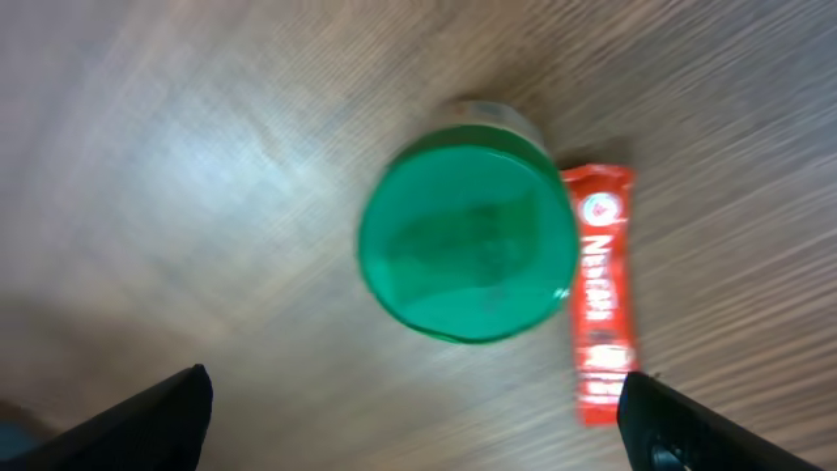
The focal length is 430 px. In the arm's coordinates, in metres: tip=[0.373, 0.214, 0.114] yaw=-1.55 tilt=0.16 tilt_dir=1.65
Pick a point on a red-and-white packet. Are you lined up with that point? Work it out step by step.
Red-and-white packet: pixel (599, 183)
Where the gripper would land: (435, 293)
Offset right in the picture: about 0.062 m
Offset up in the picture: about 0.014 m
Picture right, in the arm's axes = (cos(yaw), sin(yaw)) = (cos(-1.55), sin(-1.55)) = (0.021, -1.000)
Picture up, in the arm's axes = (-sin(yaw), cos(yaw)) = (1.000, 0.021)
Move = offset right * picture right + offset up * picture up = 0.062 * (0.021, -1.000) + 0.014 * (1.000, 0.021) = (0.015, -0.062) m
Target = tip + move = (0.373, 0.214) + (0.015, -0.062) = (0.388, 0.152) m
Distance to move = sqrt(0.015^2 + (-0.062)^2) = 0.064 m
Lined up (within 0.02 m)? 0.064 >= 0.02, so no
